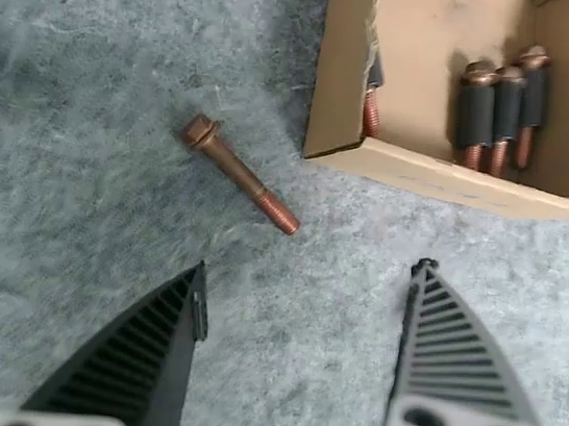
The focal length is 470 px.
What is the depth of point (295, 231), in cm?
24.1
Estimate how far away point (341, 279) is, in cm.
24.9
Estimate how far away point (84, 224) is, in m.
0.21
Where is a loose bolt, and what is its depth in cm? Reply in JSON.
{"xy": [239, 174], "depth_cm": 22.3}
